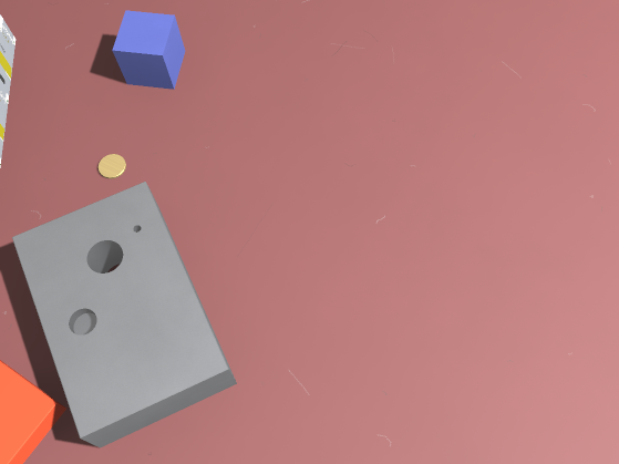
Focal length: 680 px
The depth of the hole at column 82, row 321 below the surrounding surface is 0.7 cm.
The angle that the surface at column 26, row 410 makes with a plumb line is 90 deg.
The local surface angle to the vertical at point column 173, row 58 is 0 deg.
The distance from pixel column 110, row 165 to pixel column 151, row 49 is 8.2 cm.
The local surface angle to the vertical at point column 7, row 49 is 0 deg.
